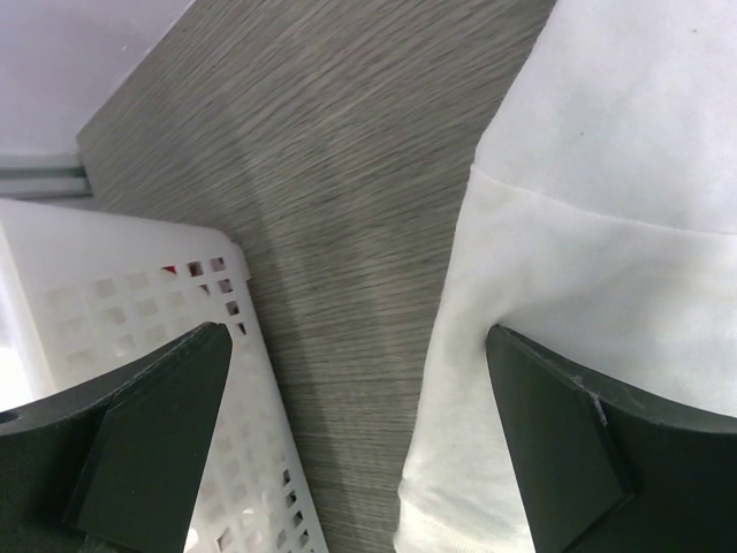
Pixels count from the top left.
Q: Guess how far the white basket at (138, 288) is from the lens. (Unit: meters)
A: Somewhere near 0.165 m.
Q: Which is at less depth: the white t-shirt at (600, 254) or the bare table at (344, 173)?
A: Closer: the white t-shirt
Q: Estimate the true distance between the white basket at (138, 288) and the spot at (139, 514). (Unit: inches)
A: The distance is about 3.8 in.
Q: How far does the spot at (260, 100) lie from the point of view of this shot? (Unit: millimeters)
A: About 197 mm.
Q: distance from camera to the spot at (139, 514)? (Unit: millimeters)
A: 89 mm, roughly.
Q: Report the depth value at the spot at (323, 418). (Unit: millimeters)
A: It's 220 mm away.
